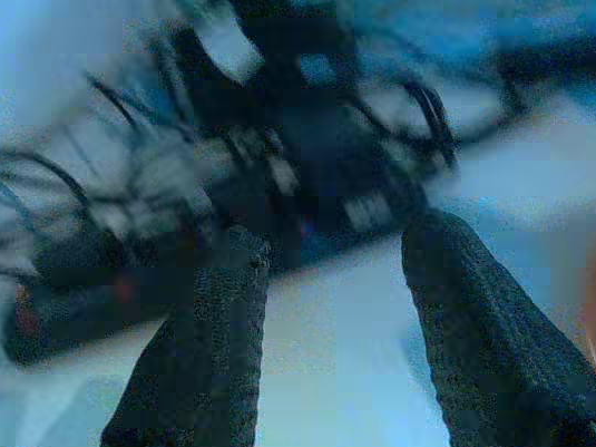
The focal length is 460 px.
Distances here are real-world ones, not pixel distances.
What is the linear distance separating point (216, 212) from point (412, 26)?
0.31m

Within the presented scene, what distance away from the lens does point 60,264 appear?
26.4 centimetres

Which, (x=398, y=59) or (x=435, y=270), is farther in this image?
(x=398, y=59)

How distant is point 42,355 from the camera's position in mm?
260

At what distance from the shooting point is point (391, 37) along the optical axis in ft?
1.50

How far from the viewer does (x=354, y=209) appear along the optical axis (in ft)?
0.86

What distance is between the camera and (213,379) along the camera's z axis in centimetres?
6.1

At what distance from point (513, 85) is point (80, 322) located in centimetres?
39.2

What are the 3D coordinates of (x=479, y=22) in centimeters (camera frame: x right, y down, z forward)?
(17.6, -19.4, 43.2)

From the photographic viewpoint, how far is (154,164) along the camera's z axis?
1.375 ft

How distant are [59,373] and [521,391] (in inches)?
10.20

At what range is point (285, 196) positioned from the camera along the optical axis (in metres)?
0.26

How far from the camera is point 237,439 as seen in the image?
0.07 metres

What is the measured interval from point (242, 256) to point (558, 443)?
0.184 feet

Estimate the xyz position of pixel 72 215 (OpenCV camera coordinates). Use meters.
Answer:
(-0.175, -0.006, 0.354)

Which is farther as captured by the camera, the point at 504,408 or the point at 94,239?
the point at 94,239

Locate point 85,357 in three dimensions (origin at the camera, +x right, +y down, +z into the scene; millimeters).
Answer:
(-120, 75, 257)

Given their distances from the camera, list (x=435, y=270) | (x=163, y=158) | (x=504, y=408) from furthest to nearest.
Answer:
(x=163, y=158), (x=435, y=270), (x=504, y=408)

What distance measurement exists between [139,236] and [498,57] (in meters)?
0.36

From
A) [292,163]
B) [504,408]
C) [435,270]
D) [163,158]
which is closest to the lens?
[504,408]

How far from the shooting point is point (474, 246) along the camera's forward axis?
0.08 metres

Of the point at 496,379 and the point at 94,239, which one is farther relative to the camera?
the point at 94,239

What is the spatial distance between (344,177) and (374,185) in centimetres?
2.6
